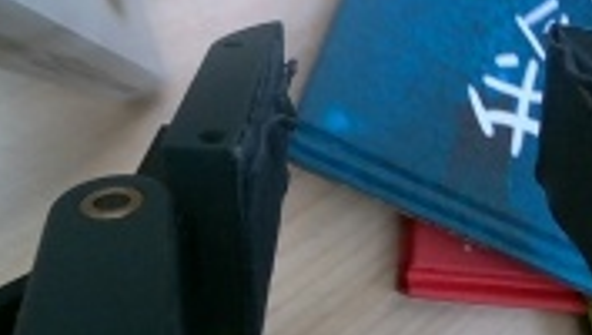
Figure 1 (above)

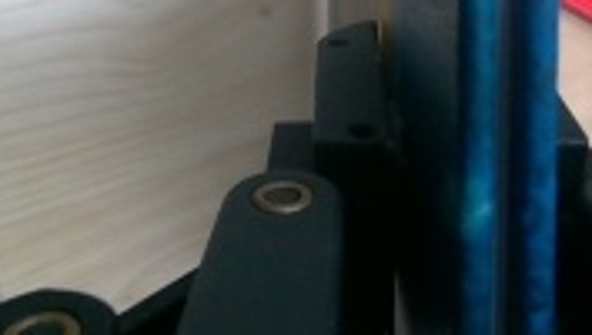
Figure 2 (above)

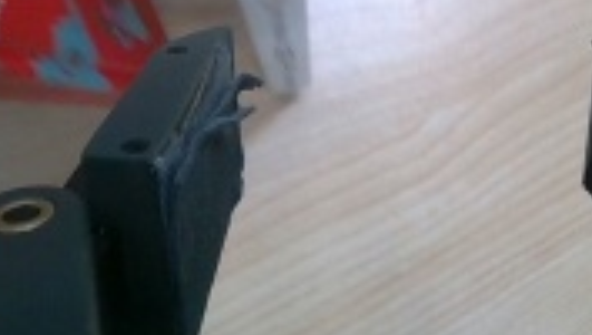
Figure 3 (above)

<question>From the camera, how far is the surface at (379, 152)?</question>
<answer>Its depth is about 0.294 metres.</answer>
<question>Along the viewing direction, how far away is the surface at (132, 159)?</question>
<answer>It's about 0.071 metres away.</answer>
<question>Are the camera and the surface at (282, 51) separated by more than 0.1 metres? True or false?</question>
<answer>true</answer>
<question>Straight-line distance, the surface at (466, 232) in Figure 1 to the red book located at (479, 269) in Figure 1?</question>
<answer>Around 0.024 metres, point to point.</answer>
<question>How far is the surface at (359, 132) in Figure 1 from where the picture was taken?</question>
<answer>Its depth is about 0.198 metres.</answer>
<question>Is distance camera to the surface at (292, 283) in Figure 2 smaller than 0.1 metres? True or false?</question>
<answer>true</answer>
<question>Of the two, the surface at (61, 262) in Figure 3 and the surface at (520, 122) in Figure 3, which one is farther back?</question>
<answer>The surface at (520, 122) in Figure 3 is deeper.</answer>
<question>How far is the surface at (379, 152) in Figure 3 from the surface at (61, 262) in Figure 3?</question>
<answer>About 0.237 metres.</answer>
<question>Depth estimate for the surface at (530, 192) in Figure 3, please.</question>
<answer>0.310 metres or so.</answer>
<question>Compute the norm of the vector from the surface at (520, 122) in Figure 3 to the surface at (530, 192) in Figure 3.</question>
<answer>roughly 0.031 metres</answer>
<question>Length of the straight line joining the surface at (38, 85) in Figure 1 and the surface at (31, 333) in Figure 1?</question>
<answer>0.162 metres or so.</answer>
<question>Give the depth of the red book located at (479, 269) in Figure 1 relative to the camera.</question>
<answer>0.221 metres or so.</answer>
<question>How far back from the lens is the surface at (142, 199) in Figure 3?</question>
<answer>That's 0.073 metres.</answer>
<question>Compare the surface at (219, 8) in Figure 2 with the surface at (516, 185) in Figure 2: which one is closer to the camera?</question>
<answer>The surface at (516, 185) in Figure 2, I think.</answer>
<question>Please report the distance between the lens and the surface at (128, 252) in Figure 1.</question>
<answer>About 0.068 metres from the camera.</answer>
